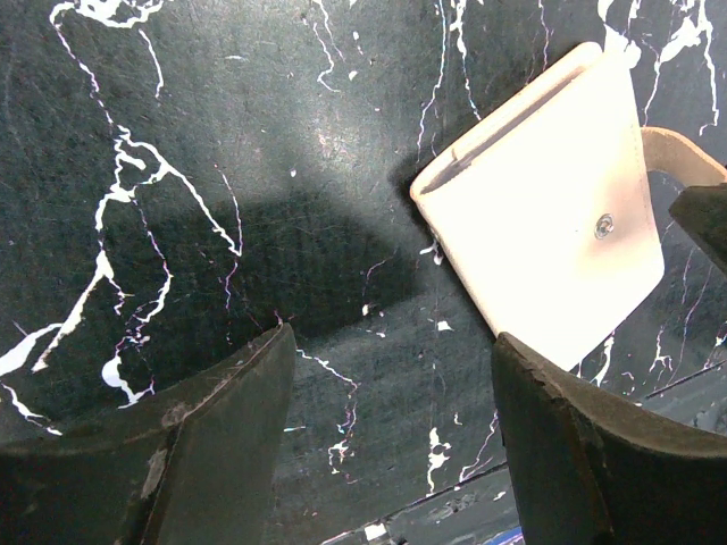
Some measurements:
| farther from camera (point (656, 57) vs point (56, 332)) | point (656, 57) |
| depth reading for point (651, 32) | 16 cm |
| distance from camera to point (628, 273) | 19 cm |
| point (348, 229) depth from viewpoint | 15 cm |
| distance camera to point (342, 161) | 14 cm |
